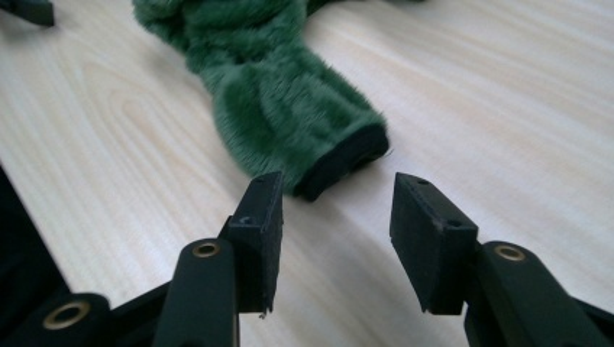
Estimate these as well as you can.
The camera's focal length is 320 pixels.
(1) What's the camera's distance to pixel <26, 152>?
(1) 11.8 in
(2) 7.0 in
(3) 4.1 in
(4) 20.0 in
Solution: (2) 7.0 in
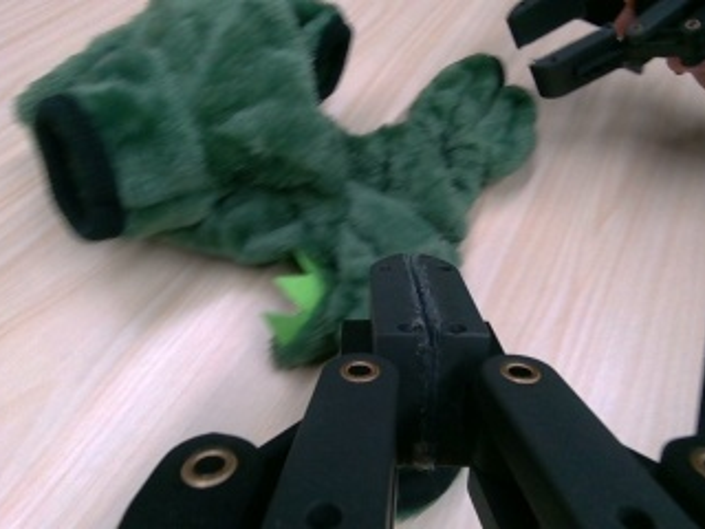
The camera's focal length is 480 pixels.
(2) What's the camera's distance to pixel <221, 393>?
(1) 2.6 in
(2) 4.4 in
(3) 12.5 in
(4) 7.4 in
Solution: (4) 7.4 in
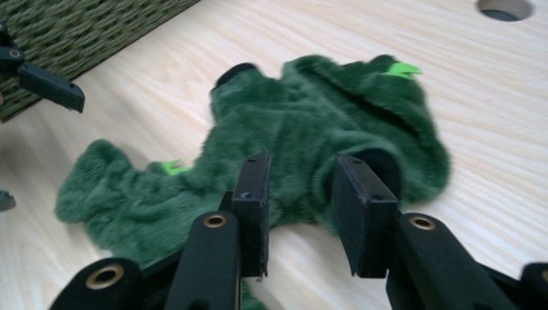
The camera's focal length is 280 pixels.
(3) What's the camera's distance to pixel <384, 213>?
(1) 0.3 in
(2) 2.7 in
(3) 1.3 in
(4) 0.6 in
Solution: (2) 2.7 in
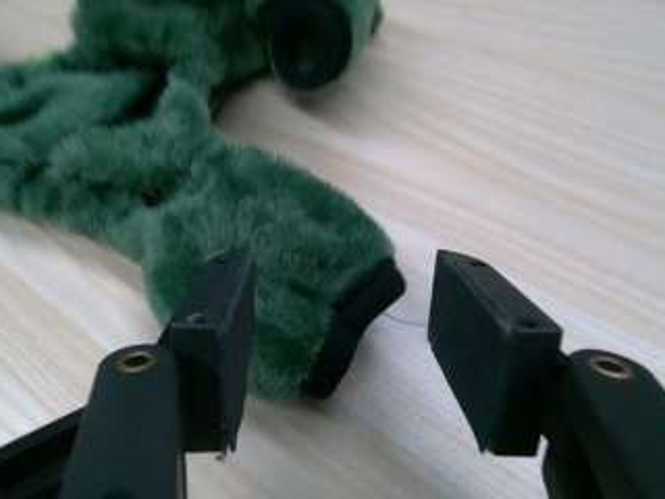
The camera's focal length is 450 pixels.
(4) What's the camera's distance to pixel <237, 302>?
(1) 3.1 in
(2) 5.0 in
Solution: (1) 3.1 in
